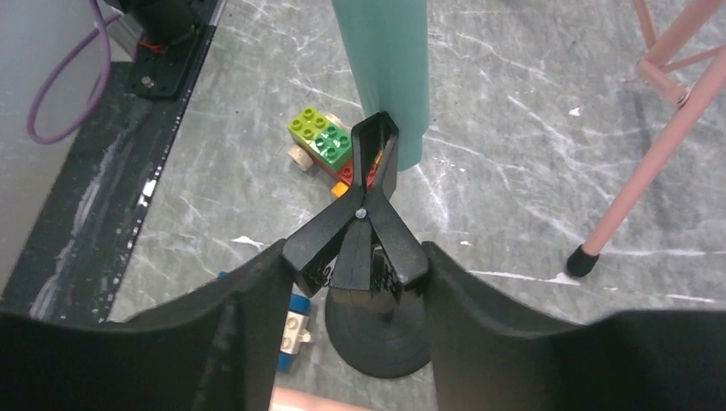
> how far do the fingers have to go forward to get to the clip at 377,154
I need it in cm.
3.6
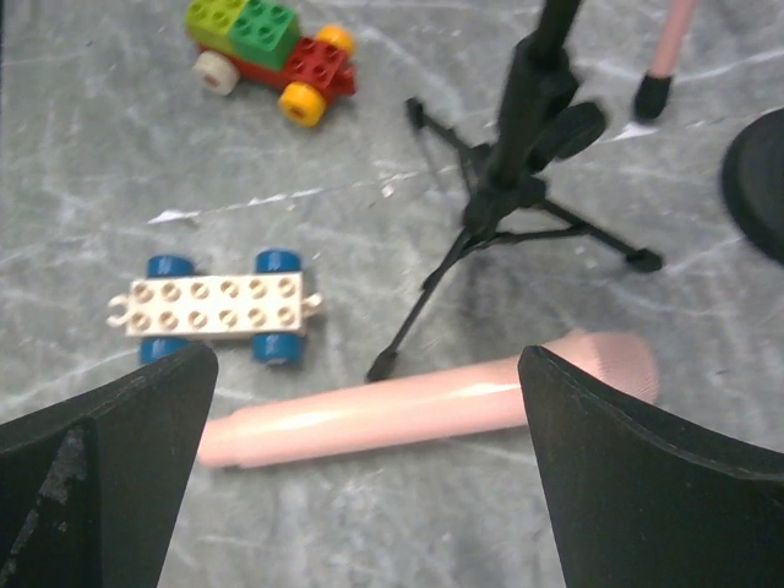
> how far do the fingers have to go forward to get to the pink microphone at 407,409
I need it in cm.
4.6
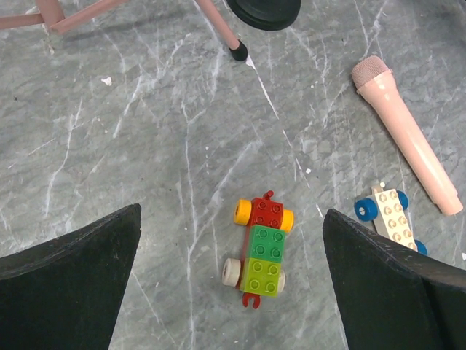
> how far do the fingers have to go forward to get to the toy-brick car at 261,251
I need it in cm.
5.5
